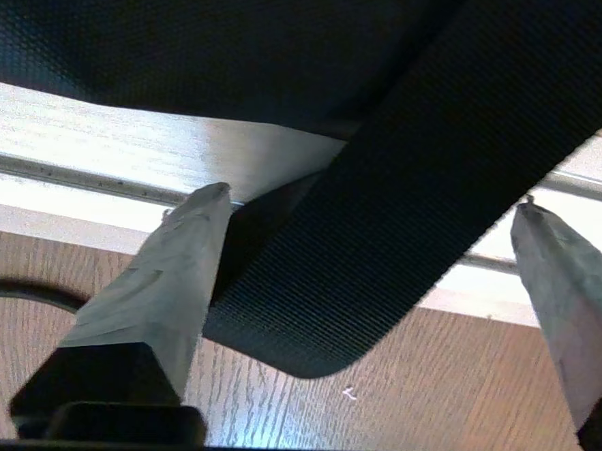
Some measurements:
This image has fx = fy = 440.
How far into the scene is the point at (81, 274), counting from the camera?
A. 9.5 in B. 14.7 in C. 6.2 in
A. 9.5 in
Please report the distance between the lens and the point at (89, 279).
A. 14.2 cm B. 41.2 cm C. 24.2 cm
C. 24.2 cm
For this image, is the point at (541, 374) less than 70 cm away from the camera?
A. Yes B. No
A. Yes
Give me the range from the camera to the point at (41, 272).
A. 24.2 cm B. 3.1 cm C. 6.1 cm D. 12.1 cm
A. 24.2 cm
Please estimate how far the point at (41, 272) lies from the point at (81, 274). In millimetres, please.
21 mm
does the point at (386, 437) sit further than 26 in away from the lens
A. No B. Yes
A. No
